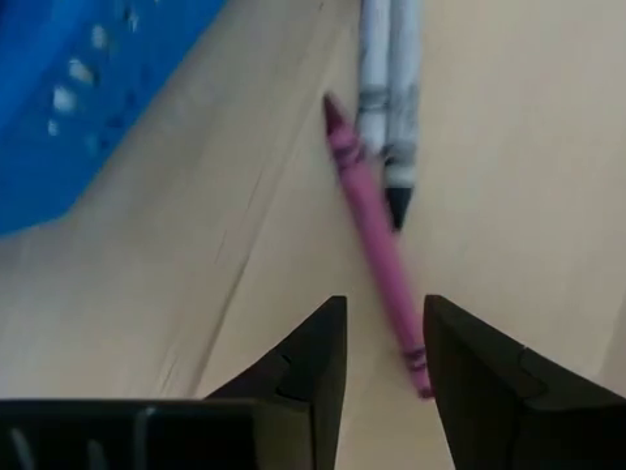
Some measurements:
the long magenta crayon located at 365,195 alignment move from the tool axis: Left by 0.2 in; up by 0.9 in.
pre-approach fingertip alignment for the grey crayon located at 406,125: Right by 0.3 in; up by 1.7 in.
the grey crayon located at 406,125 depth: 4.9 in.
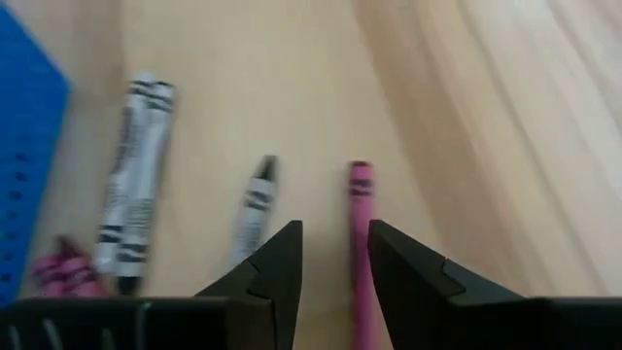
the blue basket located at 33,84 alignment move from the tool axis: Left by 4.4 in; up by 1.9 in.
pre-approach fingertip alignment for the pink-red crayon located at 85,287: Left by 3.6 in; down by 0.8 in.
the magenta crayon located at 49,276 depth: 4.5 in.
